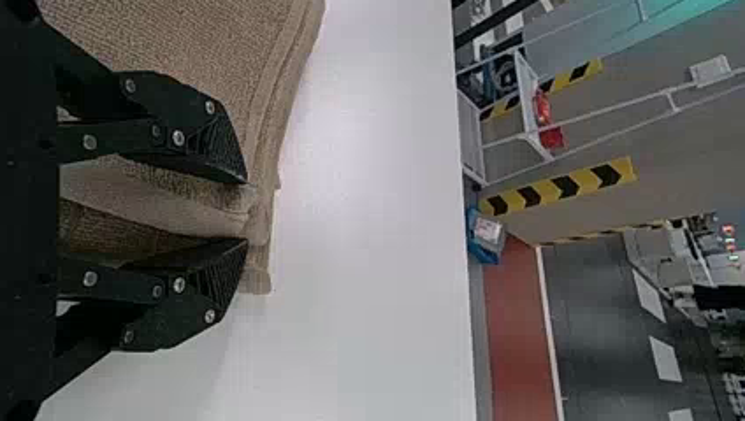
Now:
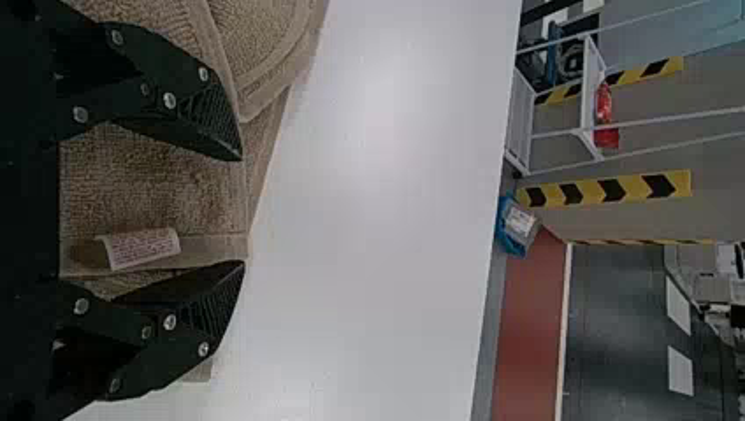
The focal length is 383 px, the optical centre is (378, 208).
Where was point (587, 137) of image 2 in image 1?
[534, 140]
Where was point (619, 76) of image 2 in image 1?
[550, 83]
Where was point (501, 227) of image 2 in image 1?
[471, 238]
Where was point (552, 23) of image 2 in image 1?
[482, 46]
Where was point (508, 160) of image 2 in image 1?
[466, 174]
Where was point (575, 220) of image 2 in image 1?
[538, 221]
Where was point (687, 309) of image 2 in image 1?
[657, 297]
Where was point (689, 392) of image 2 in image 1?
[678, 378]
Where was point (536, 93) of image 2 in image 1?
[480, 110]
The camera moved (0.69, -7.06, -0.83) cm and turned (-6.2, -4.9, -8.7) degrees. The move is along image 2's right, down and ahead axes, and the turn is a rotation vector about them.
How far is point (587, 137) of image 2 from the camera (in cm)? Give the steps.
Same point in image 1: (534, 140)
Lens distortion: small
With the camera's turn undone = (534, 140) rotated by (6.2, 4.9, 8.7) degrees = (590, 121)
Parallax in y = 121 - 137 = -16 px
Pixels from centre = 121 - 208 = -87 px
Depth = (focal length * move down - pixels from centre * move ahead) / parallax = (383 * (-7.06) - (-87) * (-0.83)) / (-16) = (-2703.98 - 72.21) / (-16) = -2776.19 / (-16) = 173.5 cm
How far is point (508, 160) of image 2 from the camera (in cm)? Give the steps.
Same point in image 1: (466, 174)
Lens distortion: small
With the camera's turn undone = (466, 174) rotated by (6.2, 4.9, 8.7) degrees = (510, 147)
Parallax in y = 147 - 160 = -13 px
Pixels from centre = 147 - 208 = -61 px
Depth = (focal length * move down - pixels from centre * move ahead) / parallax = (383 * (-7.06) - (-61) * (-0.83)) / (-13) = (-2703.98 - 50.63) / (-13) = -2754.61 / (-13) = 211.9 cm
